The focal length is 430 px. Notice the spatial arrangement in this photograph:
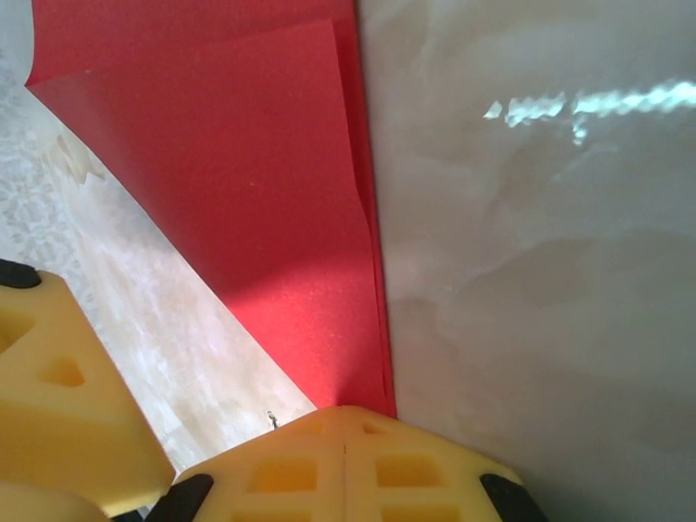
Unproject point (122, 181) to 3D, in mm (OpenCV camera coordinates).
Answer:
(-68, -25, 128)

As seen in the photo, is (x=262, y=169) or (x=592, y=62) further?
(x=262, y=169)

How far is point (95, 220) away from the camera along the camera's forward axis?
0.17 m

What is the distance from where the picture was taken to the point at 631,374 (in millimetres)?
48

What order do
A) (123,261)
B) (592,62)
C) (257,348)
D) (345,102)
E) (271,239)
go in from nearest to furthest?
(592,62)
(345,102)
(271,239)
(257,348)
(123,261)

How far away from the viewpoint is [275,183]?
0.255 feet

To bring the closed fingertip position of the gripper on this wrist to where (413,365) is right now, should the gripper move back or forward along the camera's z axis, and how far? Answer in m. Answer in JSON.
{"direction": "back", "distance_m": 0.021}

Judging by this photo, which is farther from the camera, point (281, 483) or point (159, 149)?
point (159, 149)

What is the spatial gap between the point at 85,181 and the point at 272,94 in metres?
0.13

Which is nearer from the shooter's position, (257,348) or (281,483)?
(281,483)

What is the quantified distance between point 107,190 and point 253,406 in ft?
0.30

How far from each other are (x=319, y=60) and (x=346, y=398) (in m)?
0.06

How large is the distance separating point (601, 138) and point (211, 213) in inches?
3.09

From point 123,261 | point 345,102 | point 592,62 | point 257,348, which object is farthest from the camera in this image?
point 123,261

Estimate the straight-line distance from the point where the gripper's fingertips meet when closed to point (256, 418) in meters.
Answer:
0.04

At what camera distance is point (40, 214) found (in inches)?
9.44

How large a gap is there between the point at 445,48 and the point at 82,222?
0.607 feet

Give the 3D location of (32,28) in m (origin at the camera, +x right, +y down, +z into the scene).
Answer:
(-0.109, -0.082, 0.146)

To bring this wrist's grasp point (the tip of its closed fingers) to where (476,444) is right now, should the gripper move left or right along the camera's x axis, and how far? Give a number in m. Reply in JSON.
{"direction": "right", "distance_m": 0.020}

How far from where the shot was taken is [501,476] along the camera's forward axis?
0.06m

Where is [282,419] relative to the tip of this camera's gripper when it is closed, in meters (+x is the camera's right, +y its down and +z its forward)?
(-0.018, 0.005, 0.020)

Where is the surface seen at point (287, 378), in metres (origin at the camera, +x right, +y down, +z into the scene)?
(-0.015, 0.027, 0.104)

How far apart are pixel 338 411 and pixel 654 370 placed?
5.6 cm

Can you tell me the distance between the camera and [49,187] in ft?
0.67

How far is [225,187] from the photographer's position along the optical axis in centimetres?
8.9

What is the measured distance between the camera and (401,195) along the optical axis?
0.203 feet

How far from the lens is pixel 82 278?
0.724ft
